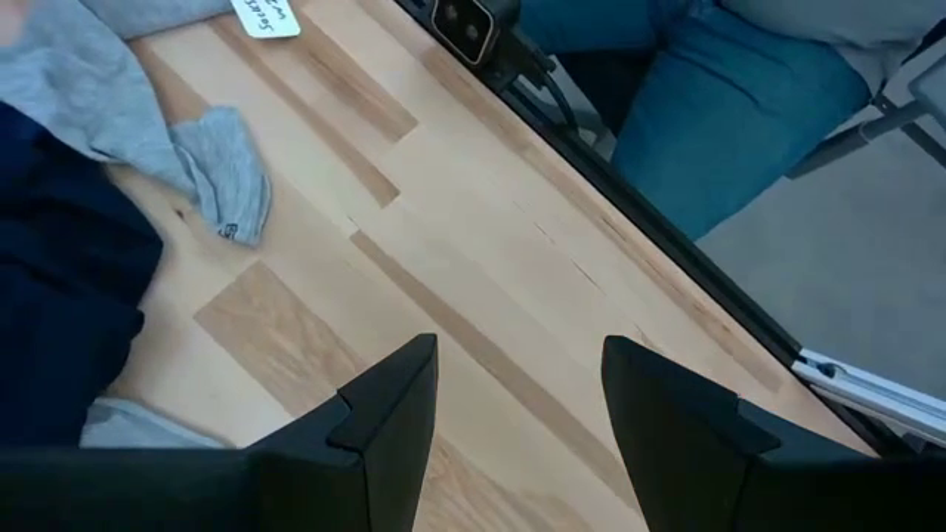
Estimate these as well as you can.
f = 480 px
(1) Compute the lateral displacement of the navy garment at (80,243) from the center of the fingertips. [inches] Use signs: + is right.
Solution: -8.1
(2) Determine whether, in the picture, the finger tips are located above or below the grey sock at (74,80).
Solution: below
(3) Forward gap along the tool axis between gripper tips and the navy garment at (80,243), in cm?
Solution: 12.6
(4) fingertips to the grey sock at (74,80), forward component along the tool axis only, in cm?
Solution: 17.3
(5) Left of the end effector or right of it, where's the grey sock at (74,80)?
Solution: left
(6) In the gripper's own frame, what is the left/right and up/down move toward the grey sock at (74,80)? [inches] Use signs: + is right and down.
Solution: -8.8, -2.5
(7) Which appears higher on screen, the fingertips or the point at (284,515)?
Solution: the fingertips
